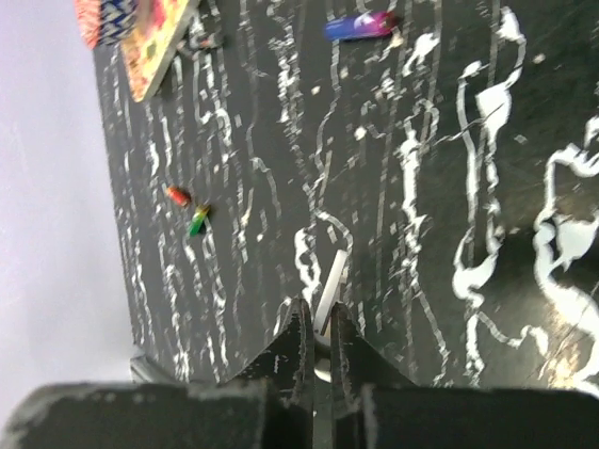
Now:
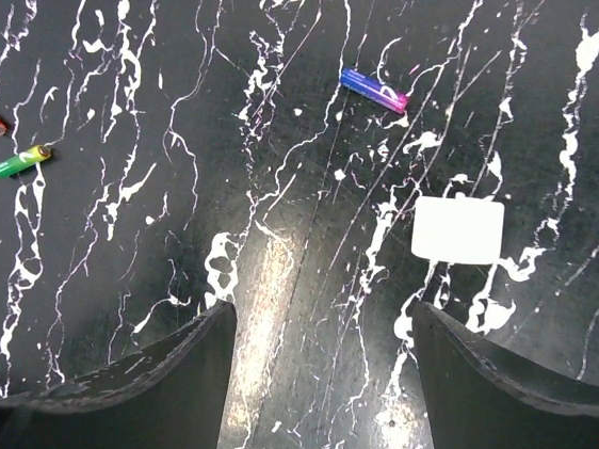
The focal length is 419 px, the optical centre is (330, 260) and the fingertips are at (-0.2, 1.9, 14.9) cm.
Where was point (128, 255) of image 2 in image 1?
[257, 270]
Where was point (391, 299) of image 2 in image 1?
[443, 251]
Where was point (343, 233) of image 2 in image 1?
[380, 192]
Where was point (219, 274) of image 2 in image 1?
[307, 268]
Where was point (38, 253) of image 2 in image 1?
[221, 283]
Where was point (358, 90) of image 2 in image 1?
[345, 36]
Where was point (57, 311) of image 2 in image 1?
[238, 325]
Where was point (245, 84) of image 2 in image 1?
[277, 90]
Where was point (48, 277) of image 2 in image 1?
[229, 300]
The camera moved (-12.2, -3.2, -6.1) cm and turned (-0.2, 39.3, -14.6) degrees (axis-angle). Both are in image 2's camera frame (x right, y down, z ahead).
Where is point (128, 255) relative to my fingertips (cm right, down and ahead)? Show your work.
Same point in image 1: (257, 270)
Lens distortion: small
With the camera's turn undone = (257, 270) rotated by (0.2, -39.3, 14.6) degrees = (-150, 194)
Disparity in x = -150 − 128 = -278 px
Pixels from centre = -150 − 330 = -480 px
Depth = (focal length × move right − pixels from centre × move ahead) ÷ disparity = (419 × (-12.2) − (-480) × (-6.1)) ÷ (-278) = (-5111.8 − 2928) ÷ (-278) = -8039.8 ÷ (-278) = 28.9 cm
Right of the camera = (x − centre x) × depth ÷ focal length = (128 − 330) × 28.9 ÷ 419 = -13.9 cm
Down from the camera = (y − centre y) × depth ÷ focal length = (255 − 260) × 28.9 ÷ 419 = -0.3 cm
Offset = (right, down, depth) − fingertips = (-13.9, -0.3, 28.9) − (-0.2, 1.9, 14.9) = (-13.7, -2.2, 14.0) cm
Is that point where the fingertips would close? no
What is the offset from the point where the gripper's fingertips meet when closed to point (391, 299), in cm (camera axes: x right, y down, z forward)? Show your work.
Same point in image 1: (443, 251)
Lens distortion: small
With the camera's turn undone = (443, 251) rotated by (0.2, -39.3, 14.6) degrees = (144, 240)
Disparity in x = 144 − 391 = -247 px
Pixels from centre = 144 − 330 = -186 px
Depth = (focal length × move right − pixels from centre × move ahead) ÷ disparity = (419 × (-12.2) − (-186) × (-6.1)) ÷ (-247) = (-5111.8 − 1134.6) ÷ (-247) = -6246.4 ÷ (-247) = 25.3 cm
Right of the camera = (x − centre x) × depth ÷ focal length = (391 − 330) × 25.3 ÷ 419 = 3.7 cm
Down from the camera = (y − centre y) × depth ÷ focal length = (299 − 260) × 25.3 ÷ 419 = 2.4 cm
Offset = (right, down, depth) − fingertips = (3.7, 2.4, 25.3) − (-0.2, 1.9, 14.9) = (3.9, 0.5, 10.4) cm
Is that point where the fingertips would close? no
